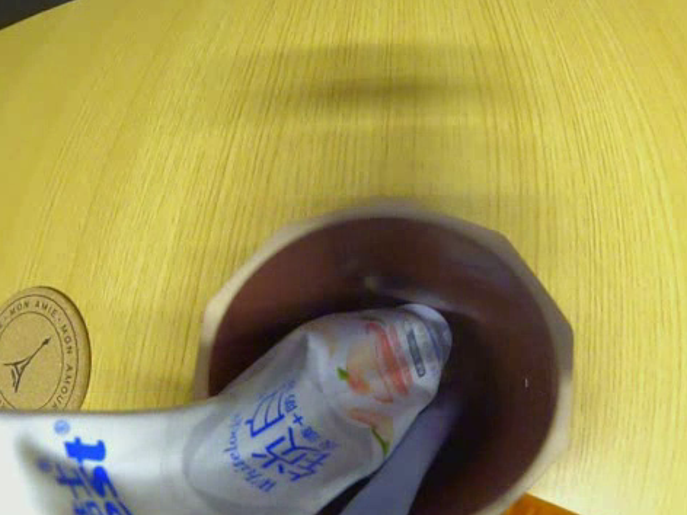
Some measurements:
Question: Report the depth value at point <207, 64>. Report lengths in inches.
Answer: 10.1 in.

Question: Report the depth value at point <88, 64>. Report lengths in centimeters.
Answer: 28.3 cm.

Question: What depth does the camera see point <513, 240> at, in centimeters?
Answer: 18.8 cm.

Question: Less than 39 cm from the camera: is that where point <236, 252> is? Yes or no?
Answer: Yes.

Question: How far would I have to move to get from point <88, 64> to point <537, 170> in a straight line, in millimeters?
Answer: 313 mm.

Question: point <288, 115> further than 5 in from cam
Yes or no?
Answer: Yes.

